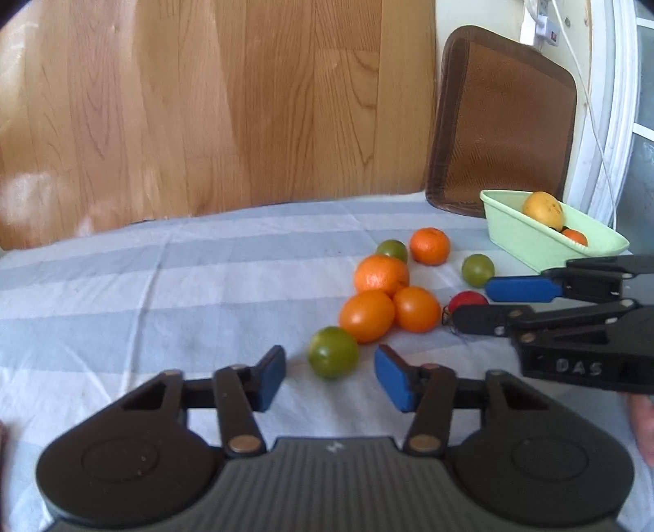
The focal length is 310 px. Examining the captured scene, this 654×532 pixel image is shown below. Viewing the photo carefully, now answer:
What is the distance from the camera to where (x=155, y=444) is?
0.172 feet

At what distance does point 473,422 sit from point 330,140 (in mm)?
381

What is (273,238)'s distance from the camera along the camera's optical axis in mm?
308

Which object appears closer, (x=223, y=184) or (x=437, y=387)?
(x=437, y=387)

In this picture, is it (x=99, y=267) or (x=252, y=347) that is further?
(x=99, y=267)

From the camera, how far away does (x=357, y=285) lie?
20.8 centimetres

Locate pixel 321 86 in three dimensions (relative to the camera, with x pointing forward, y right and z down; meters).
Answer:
(0.345, -0.017, -0.259)

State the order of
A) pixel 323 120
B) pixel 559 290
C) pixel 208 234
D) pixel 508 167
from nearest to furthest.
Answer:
1. pixel 559 290
2. pixel 208 234
3. pixel 323 120
4. pixel 508 167

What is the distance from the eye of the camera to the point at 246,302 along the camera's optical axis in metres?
0.21

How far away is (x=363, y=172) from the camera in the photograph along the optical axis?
43.0 centimetres

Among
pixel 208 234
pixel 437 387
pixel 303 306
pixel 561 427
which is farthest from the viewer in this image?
pixel 208 234

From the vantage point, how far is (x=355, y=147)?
40.6 cm

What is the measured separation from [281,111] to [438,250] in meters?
0.27

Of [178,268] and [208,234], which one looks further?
[208,234]

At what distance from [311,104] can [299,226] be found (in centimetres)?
17.6

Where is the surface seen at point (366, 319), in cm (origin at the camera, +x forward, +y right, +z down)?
(17.5, 1.9, 2.2)

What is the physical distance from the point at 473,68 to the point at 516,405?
46.5cm

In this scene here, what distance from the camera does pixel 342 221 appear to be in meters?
0.36

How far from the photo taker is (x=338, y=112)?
0.37 metres

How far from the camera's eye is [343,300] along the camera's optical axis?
0.726ft

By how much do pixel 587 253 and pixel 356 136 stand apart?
330 mm

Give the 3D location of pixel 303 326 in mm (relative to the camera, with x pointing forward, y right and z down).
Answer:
(197, -20, 29)

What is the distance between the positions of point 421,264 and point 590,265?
15.1 cm
